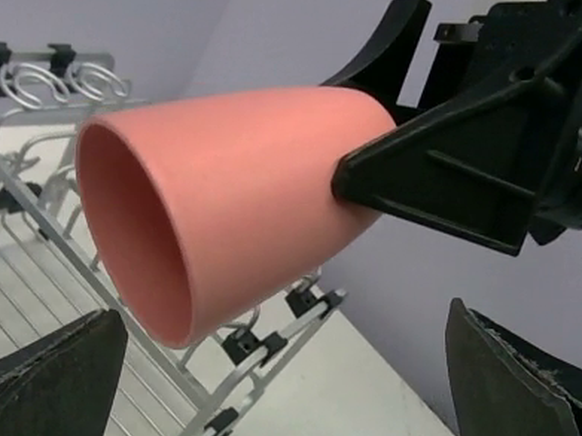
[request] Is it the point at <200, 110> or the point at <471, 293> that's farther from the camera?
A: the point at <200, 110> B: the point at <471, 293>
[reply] B: the point at <471, 293>
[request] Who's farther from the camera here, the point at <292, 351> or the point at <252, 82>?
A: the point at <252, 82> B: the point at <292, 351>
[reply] A: the point at <252, 82>
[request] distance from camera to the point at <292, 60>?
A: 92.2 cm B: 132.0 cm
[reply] A: 92.2 cm
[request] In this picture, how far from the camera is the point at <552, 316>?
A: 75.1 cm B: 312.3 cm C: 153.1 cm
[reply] A: 75.1 cm
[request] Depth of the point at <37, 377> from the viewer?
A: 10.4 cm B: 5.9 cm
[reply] A: 10.4 cm
